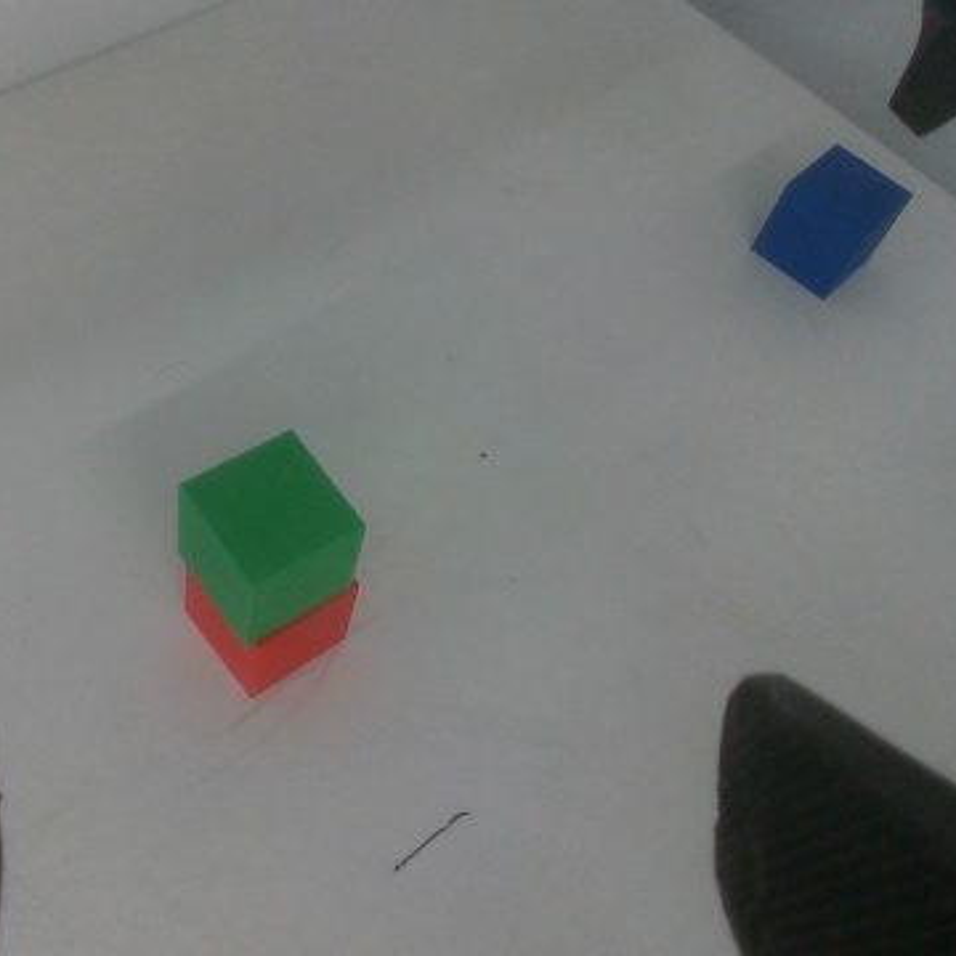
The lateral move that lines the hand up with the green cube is 24 millimetres to the left.
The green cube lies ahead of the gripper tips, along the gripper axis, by 301 millimetres.
